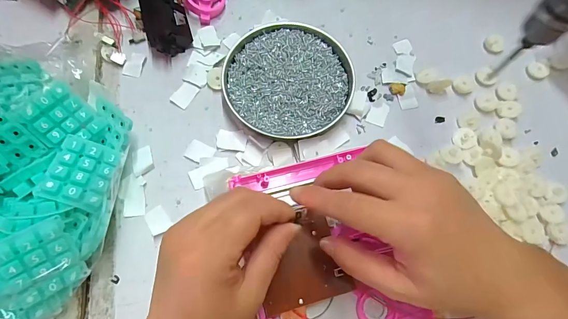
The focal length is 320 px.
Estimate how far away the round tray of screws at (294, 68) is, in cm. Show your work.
Edge pixels: (221, 80), (356, 81)
Actual size: about 14.7 cm
Apparent size = sqrt((356 - 221)^2 + (81 - 80)^2) = 135 px
Depth = focal length * actual size / apparent size = 320 * 14.7 / 135 = 34.8 cm
